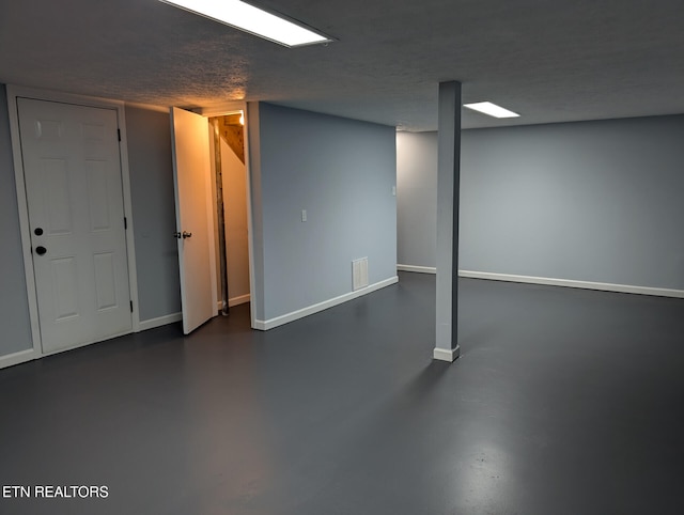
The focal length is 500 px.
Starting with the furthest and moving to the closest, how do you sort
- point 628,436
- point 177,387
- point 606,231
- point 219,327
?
point 606,231 → point 219,327 → point 177,387 → point 628,436

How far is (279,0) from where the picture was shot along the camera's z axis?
203 cm

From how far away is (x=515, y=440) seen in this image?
289 cm

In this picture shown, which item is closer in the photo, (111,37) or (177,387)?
(111,37)

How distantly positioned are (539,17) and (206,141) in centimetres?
384

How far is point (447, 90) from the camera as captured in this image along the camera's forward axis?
153 inches

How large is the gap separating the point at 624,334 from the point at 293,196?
359 cm

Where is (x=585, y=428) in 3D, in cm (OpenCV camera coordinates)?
(147, 104, 301)

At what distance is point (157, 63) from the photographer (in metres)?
3.12

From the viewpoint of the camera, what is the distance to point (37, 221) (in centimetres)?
419

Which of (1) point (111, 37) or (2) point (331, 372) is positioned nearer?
(1) point (111, 37)

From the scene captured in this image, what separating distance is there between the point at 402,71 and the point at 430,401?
2.28 m

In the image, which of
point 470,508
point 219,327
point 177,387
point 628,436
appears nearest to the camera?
point 470,508

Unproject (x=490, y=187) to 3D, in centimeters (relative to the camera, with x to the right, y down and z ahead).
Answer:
(222, -105, 747)

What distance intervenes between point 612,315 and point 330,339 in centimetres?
319

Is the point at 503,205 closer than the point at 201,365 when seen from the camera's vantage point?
No

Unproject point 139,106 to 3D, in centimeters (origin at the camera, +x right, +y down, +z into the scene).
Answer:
(-201, -150, 493)

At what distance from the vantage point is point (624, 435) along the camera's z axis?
2.92 meters

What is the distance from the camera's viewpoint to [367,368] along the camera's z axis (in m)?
4.04

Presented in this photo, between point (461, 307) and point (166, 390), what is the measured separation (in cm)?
356

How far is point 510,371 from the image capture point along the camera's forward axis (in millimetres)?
3947

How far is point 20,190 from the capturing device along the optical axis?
405 cm

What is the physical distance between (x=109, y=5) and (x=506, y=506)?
2809 millimetres
